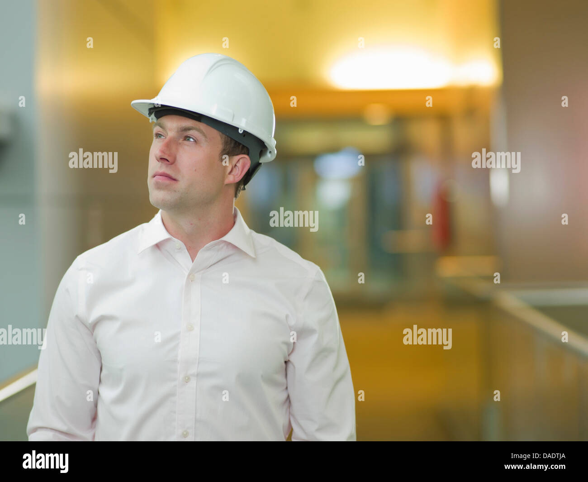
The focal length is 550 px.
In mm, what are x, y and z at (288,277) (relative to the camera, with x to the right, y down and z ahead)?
(-14, 93, 1402)

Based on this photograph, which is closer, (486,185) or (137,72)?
(137,72)

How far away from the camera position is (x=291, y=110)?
4.26 meters

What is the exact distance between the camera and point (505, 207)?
335 cm

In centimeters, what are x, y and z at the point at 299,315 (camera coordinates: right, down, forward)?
(1, 18, 137)

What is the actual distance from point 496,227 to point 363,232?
5.04 ft

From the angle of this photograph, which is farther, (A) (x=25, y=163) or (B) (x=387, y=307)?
(B) (x=387, y=307)

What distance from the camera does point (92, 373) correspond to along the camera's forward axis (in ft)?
4.34

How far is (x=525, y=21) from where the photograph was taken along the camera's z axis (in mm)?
2762

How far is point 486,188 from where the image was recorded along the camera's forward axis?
12.0 ft

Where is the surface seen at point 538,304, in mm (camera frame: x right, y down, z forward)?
(1290, 334, 2906)

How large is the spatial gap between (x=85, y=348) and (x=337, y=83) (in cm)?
287

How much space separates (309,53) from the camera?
2756mm

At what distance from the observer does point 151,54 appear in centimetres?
217

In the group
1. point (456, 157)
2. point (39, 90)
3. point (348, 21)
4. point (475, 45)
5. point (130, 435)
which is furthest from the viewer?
point (456, 157)

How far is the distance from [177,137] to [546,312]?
2301 mm

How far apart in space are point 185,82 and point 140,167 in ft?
2.53

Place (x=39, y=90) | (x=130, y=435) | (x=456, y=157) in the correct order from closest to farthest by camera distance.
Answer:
(x=130, y=435)
(x=39, y=90)
(x=456, y=157)

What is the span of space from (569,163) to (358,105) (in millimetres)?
2104

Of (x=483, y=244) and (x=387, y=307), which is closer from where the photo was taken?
(x=483, y=244)

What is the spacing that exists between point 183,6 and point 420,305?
11.3ft

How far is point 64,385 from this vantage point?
1298mm

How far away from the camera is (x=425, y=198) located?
15.6 feet
